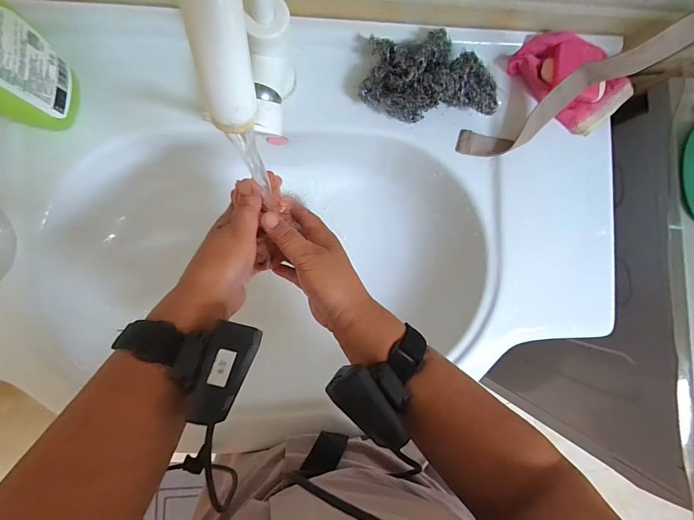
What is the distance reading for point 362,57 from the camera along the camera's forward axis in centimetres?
42.7

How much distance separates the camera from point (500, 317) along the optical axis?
1.486ft

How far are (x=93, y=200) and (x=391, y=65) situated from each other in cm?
38.6

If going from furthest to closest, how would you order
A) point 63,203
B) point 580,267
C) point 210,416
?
point 580,267, point 63,203, point 210,416

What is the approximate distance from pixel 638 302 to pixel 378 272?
40.2 centimetres

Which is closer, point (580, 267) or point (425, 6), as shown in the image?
point (425, 6)

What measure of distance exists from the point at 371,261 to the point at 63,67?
0.43m

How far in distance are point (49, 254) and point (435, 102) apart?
1.542ft

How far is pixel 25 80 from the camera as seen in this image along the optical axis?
32.0 cm

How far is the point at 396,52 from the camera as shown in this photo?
0.40 metres

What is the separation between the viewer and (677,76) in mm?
464

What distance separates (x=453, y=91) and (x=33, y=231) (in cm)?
49.8

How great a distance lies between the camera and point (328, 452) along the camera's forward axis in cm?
35.0

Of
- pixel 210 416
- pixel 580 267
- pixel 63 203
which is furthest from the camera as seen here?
pixel 580 267

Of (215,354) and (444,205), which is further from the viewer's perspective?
(444,205)

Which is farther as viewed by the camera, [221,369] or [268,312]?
[268,312]

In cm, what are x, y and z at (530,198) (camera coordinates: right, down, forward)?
(26.0, -8.7, 48.8)

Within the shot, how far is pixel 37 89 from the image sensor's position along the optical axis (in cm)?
33.4

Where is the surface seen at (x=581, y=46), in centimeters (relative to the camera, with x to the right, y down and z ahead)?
(29.9, -27.2, 43.9)

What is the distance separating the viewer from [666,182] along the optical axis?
1.536 feet

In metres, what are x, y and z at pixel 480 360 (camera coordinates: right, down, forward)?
(0.172, 0.130, 0.445)

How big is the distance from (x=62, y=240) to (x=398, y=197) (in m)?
0.42

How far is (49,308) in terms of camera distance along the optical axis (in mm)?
387
